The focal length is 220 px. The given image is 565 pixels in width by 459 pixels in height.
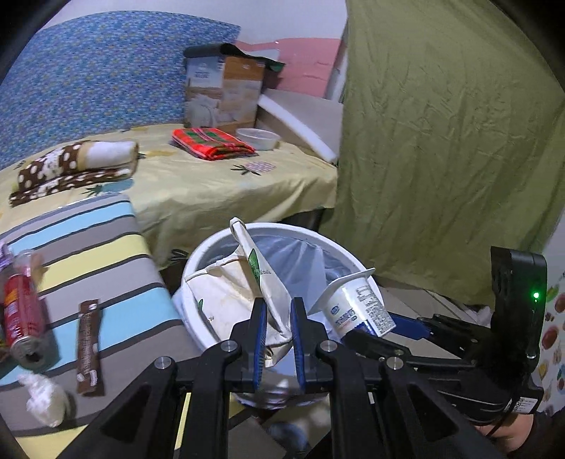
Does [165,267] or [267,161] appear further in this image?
[267,161]

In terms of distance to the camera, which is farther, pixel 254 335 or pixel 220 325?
pixel 220 325

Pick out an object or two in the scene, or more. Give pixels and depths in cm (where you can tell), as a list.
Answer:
- brown snack wrapper (88,346)
- green curtain (441,141): 65.1 cm
- yellow-covered bed (211,184): 58.1 cm
- white lined trash bin (198,254): 24.4 cm
- red can (21,317)
- striped mat (105,268): 19.3 cm

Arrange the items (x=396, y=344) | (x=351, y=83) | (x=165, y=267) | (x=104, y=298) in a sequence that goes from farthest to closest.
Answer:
(x=351, y=83)
(x=165, y=267)
(x=104, y=298)
(x=396, y=344)

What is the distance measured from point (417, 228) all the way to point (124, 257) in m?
1.08

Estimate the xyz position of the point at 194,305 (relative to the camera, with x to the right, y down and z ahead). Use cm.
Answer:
(-8.1, 5.6, 19.0)

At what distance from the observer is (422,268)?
3.118ft

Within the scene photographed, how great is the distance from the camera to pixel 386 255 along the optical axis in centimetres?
98.7

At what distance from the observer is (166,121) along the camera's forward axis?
1.10 metres

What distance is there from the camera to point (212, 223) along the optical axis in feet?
1.94

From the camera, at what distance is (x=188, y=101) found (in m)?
1.04

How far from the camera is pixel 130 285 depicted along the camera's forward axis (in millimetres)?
189

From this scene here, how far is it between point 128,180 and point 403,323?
70.0 centimetres

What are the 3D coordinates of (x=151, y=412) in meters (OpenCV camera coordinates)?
(-0.037, 0.048, 0.041)

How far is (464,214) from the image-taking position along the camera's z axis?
2.373 ft

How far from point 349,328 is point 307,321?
82 mm

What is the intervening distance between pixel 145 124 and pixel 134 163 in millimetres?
758

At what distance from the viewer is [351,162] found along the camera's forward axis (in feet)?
2.99
